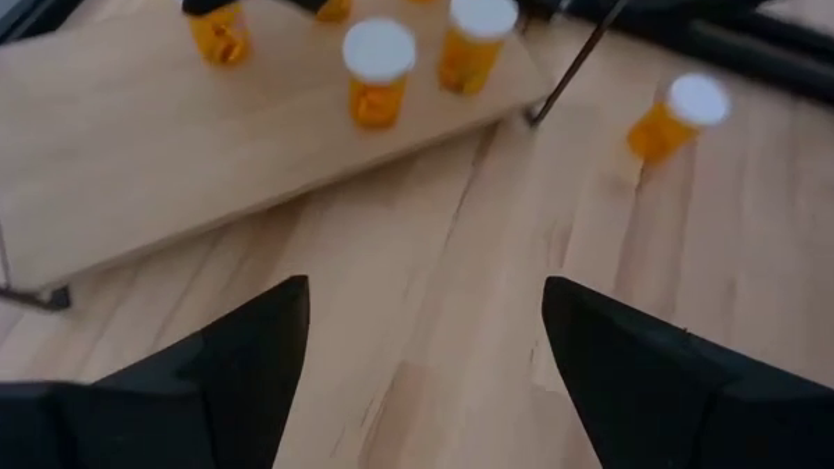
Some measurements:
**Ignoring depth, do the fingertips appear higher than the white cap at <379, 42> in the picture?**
no

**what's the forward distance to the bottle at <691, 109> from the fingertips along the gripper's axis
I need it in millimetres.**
254 millimetres

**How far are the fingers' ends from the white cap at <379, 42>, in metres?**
0.215 metres

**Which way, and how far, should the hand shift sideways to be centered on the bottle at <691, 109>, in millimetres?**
right: 217 millimetres

